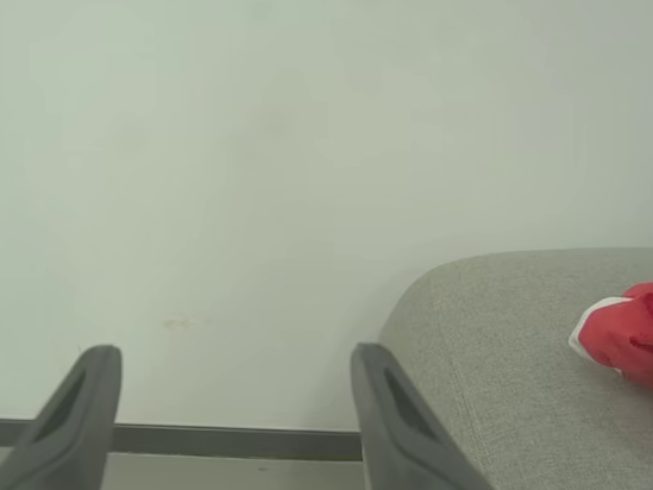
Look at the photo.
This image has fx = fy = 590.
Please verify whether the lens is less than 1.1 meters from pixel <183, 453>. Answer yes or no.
yes
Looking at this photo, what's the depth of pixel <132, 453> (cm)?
77.6 centimeters
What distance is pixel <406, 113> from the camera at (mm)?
592 millimeters
